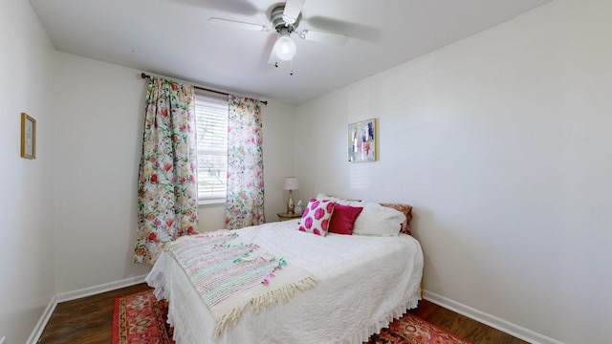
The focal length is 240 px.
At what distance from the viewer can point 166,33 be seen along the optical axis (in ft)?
6.77

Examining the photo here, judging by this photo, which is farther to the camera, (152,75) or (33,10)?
(152,75)

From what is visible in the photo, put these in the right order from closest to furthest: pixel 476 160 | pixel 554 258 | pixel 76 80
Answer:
pixel 554 258, pixel 476 160, pixel 76 80

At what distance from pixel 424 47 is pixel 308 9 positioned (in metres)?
1.24

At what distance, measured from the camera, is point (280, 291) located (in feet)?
4.47

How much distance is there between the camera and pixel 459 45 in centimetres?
219

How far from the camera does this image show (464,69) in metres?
2.17

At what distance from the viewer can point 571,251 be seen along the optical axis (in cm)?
164

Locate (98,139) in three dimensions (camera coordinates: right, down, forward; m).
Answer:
(-2.25, -0.35, 2.58)

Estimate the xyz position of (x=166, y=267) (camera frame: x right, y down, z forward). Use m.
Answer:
(-1.19, 0.81, 2.03)

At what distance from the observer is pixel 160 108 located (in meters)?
2.79

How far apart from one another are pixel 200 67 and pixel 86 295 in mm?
2717

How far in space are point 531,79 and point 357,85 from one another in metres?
1.73

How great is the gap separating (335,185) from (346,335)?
2.08 m

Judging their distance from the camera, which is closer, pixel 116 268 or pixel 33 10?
pixel 33 10

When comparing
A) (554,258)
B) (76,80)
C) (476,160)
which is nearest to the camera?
(554,258)

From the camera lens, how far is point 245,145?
3.53 meters

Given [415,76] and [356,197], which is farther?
[356,197]

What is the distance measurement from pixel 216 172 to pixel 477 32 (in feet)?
10.9

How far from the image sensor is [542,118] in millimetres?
1756

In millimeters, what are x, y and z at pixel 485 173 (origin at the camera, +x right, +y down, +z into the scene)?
(1545, 12, 2041)

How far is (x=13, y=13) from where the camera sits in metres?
1.46

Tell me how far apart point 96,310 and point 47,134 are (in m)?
1.69
